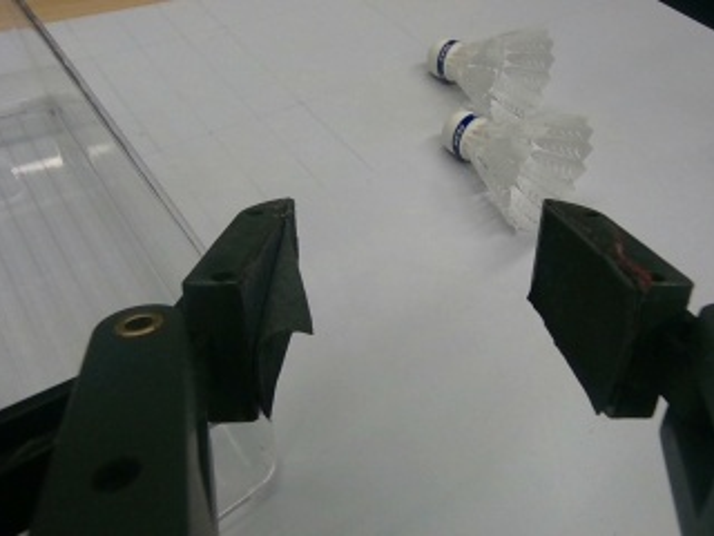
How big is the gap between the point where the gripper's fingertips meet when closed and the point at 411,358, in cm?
10.8

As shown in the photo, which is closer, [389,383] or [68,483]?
[68,483]

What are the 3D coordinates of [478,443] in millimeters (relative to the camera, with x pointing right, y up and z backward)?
(47, -68, -185)

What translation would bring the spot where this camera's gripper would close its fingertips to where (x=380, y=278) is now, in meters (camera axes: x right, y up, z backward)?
(-0.001, -0.009, -0.123)

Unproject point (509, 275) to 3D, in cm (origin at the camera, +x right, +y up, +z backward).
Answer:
(7.6, -0.4, -23.7)

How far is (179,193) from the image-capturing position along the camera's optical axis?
253mm

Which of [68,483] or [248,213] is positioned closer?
[68,483]

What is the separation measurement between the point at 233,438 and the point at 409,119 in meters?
0.216

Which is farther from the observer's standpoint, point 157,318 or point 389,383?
point 389,383

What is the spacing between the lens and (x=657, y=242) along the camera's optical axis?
25.9 centimetres

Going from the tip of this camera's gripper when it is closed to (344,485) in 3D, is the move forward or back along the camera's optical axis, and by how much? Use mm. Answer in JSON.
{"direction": "forward", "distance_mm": 66}

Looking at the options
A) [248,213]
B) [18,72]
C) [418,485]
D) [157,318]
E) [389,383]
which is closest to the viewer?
[157,318]

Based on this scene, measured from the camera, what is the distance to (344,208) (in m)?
0.256

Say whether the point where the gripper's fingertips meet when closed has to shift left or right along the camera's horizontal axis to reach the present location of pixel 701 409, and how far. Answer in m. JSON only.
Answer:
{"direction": "right", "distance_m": 0.037}

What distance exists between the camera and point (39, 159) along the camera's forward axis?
0.258m

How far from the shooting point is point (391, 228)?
9.83 inches

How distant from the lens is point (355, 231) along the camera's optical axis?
246mm

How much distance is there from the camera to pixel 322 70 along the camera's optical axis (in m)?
0.331

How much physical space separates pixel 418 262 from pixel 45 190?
18.5 centimetres

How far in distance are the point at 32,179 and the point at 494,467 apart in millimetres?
253

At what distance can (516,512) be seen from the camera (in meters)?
0.171

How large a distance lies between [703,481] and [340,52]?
344mm

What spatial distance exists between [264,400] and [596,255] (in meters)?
0.065

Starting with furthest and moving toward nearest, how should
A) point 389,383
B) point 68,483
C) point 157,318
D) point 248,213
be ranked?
point 389,383
point 248,213
point 157,318
point 68,483

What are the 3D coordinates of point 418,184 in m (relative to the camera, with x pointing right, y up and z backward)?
(0.035, 0.047, -0.272)

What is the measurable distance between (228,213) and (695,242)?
0.257 metres

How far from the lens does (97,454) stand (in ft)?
0.181
